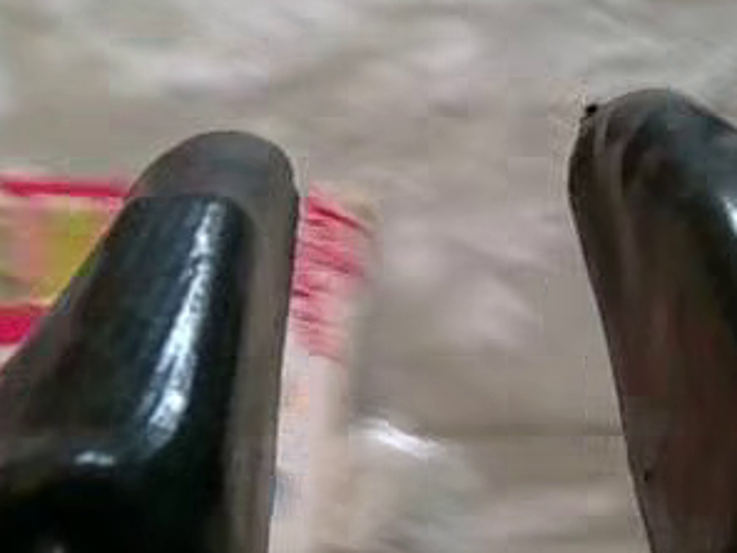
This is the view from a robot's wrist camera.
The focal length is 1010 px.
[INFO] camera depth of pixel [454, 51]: 0.444 m
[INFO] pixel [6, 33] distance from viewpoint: 0.464 m
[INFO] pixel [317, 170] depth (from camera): 0.405 m
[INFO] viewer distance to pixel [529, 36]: 0.447 m
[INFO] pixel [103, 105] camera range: 0.433 m
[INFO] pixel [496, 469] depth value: 0.321 m
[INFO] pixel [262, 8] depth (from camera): 0.467 m
